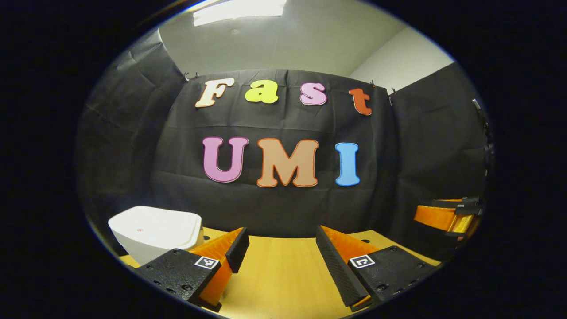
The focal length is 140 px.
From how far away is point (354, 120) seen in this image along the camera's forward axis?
2.591 feet

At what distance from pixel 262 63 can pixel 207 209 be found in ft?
7.491

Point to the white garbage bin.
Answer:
[153,230]

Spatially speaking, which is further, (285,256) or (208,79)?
(208,79)

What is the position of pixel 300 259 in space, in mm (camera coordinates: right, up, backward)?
(73, -473, -447)

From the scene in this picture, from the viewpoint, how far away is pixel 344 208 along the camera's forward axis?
728 mm

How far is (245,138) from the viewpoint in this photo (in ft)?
2.594

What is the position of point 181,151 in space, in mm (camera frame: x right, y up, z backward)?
(-677, 70, -754)

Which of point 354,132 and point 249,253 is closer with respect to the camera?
point 249,253

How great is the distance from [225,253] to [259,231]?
776mm

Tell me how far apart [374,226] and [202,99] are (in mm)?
1590

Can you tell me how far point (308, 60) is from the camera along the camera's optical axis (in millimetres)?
1611

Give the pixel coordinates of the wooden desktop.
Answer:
(279, 274)

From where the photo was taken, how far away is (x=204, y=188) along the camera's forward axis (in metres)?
0.744

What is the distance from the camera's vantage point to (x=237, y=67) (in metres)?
1.699

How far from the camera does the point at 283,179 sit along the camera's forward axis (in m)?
0.771

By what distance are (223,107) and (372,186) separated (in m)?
1.121

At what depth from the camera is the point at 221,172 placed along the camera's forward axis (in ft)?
2.536

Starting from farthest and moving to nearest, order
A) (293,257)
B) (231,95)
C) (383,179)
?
(231,95) → (383,179) → (293,257)
